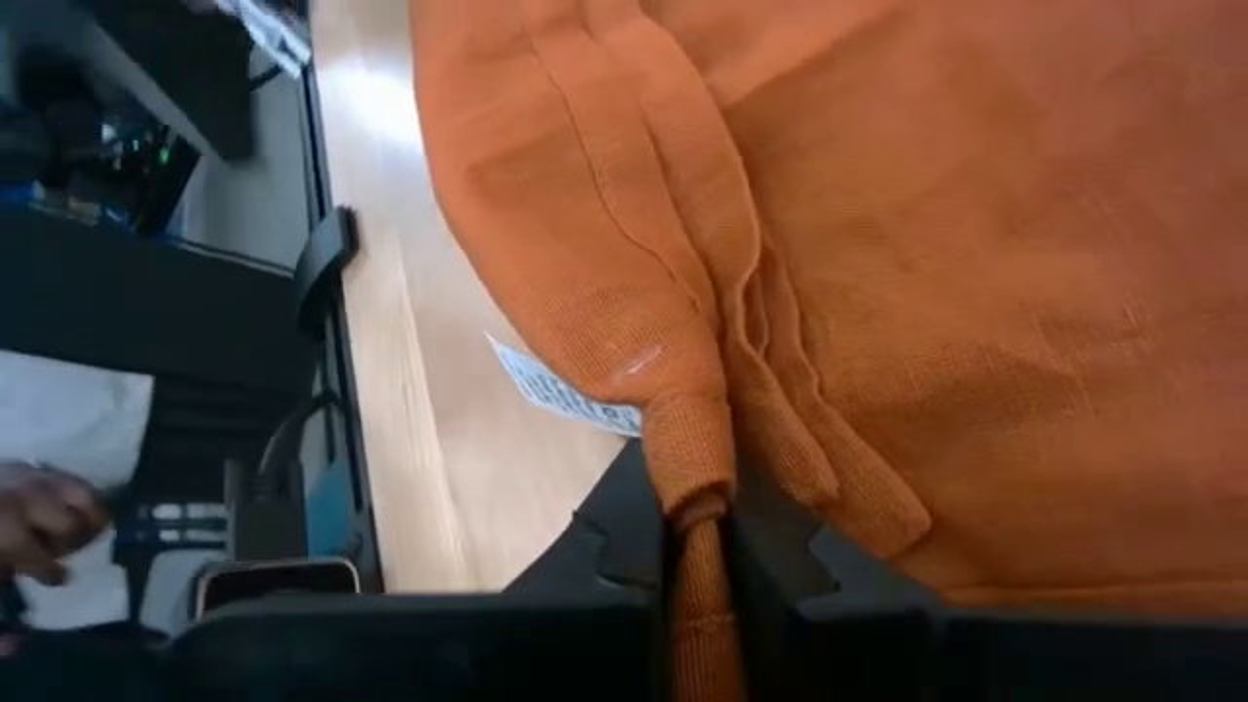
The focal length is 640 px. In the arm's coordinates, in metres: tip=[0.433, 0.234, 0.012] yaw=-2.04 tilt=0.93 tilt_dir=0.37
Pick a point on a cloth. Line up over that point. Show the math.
Cloth: pixel (687, 439)
Spot straight below the gripper: (751, 462)
Gap right in the image ~ 0.015 m, after correcting for the viewing angle (in raw pixels, the point is left of the landing spot)
Gap up in the image ~ 0.002 m
Image right, in the arm's axes = (cos(yaw), sin(yaw)) = (cos(-2.04), sin(-2.04)) = (-0.452, -0.892)
Image up, in the arm's axes = (-sin(yaw), cos(yaw)) = (0.892, -0.452)
Move = gap right * image right + gap up * image up = 0.015 * (-0.452, -0.892) + 0.002 * (0.892, -0.452) = (-0.005, -0.014) m
New position = tip + move = (0.433, 0.234) + (-0.005, -0.014) = (0.428, 0.220) m
Distance to move = sqrt((-0.005)**2 + (-0.014)**2) = 0.015 m
Lined up already (within 0.02 m)? 0.015 < 0.02, so yes
